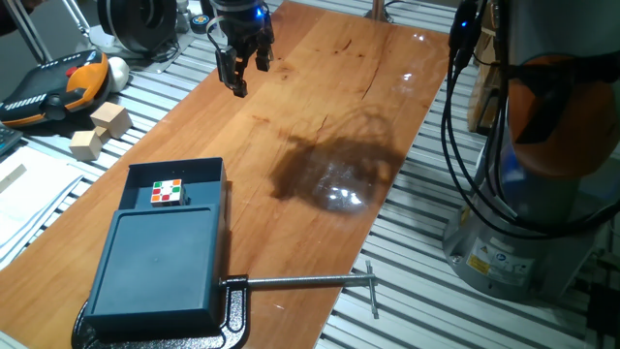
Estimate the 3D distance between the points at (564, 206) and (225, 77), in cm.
57.3
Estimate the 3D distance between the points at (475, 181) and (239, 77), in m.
0.43
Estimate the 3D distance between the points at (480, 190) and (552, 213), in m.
0.11
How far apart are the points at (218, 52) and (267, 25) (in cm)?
12.5
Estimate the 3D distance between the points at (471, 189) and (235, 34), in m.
0.46
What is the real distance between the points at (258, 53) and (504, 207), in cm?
51.3
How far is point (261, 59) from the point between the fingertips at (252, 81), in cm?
4.8
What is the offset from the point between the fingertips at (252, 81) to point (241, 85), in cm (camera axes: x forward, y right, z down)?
-5.1, -1.3, 1.7
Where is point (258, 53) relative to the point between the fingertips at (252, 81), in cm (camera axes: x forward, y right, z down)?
0.1, 1.1, -5.4
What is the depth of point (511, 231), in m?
0.67
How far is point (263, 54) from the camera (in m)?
0.84
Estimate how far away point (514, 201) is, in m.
0.66
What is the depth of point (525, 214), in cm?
65.6
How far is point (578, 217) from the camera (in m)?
0.67
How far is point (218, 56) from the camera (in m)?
0.74
